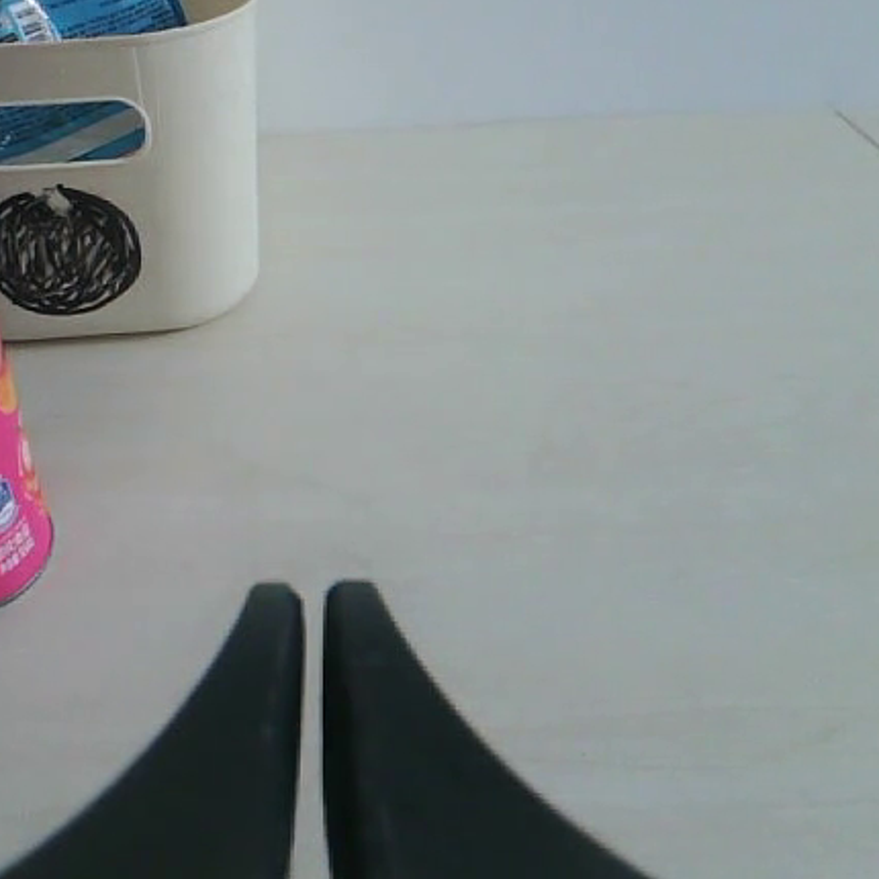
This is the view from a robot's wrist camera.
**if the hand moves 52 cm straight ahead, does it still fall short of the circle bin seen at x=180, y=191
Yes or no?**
no

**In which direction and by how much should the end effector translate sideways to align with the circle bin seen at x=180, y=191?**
Probably 2.2 in to the left.

